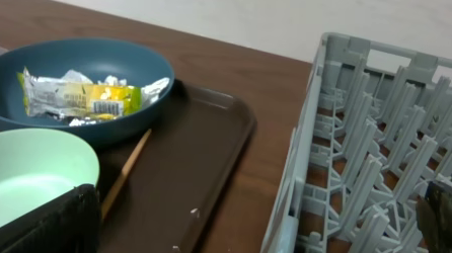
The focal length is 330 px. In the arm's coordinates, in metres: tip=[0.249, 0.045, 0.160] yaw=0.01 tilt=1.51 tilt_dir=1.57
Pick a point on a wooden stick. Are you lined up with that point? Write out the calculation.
Wooden stick: pixel (121, 179)
Where the gripper would land if lowered vertically: below the picture
Offset right in the picture ~ -0.105 m
Offset up in the picture ~ 0.164 m
Picture right, in the arm's axes = (cos(yaw), sin(yaw)) = (cos(0.01), sin(0.01)) = (1.000, 0.010)
Picture up, in the arm's axes = (-sin(yaw), cos(yaw)) = (-0.010, 1.000)
Move = offset right * picture right + offset up * picture up = -0.105 * (1.000, 0.010) + 0.164 * (-0.010, 1.000) = (-0.107, 0.163) m
New position = tip + move = (0.249, 0.045) + (-0.107, 0.163) = (0.142, 0.208) m
Distance to move = sqrt((-0.107)**2 + 0.163**2) = 0.195 m
Lined up (within 0.02 m)? 0.195 >= 0.02, so no
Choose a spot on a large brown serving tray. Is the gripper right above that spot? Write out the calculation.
Large brown serving tray: pixel (152, 228)
Where the gripper would land if lowered vertically: below the picture
Offset right in the picture ~ -0.065 m
Offset up in the picture ~ 0.119 m
Picture right, in the arm's axes = (cos(yaw), sin(yaw)) = (cos(0.01), sin(0.01)) = (1.000, 0.010)
Picture up, in the arm's axes = (-sin(yaw), cos(yaw)) = (-0.010, 1.000)
Move = offset right * picture right + offset up * picture up = -0.065 * (1.000, 0.010) + 0.119 * (-0.010, 1.000) = (-0.066, 0.118) m
New position = tip + move = (0.249, 0.045) + (-0.066, 0.118) = (0.183, 0.163) m
Distance to move = sqrt((-0.066)**2 + 0.118**2) = 0.135 m
Lined up (within 0.02 m)? 0.135 >= 0.02, so no
